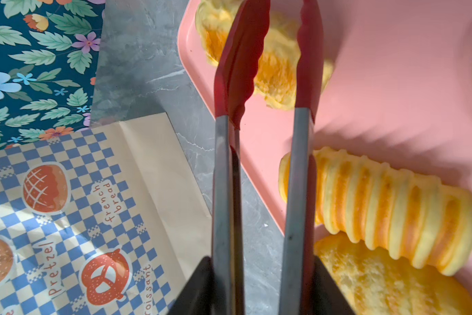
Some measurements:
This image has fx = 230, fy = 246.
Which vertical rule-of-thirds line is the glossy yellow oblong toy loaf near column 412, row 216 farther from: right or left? left
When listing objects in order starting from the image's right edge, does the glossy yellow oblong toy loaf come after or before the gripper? before
